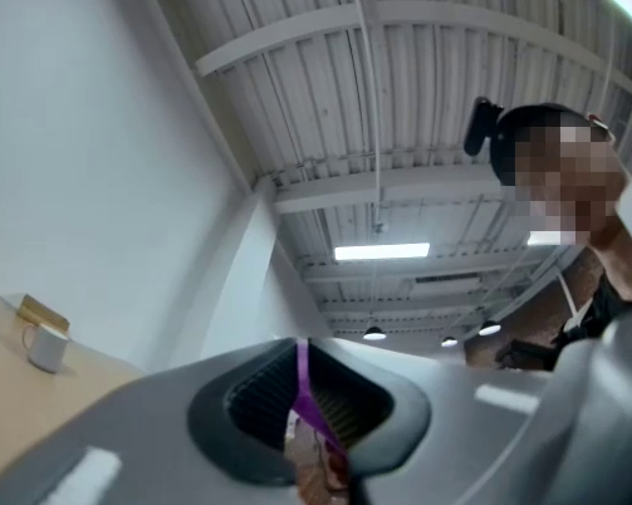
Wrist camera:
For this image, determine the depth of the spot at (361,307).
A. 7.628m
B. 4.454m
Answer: B
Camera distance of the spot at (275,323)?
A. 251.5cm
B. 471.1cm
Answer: A
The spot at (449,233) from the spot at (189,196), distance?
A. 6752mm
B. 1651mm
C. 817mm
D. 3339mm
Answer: D
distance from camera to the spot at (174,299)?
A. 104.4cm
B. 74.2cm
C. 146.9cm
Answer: A
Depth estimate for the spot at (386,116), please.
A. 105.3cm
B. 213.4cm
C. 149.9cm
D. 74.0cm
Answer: C
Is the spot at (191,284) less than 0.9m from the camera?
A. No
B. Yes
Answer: A
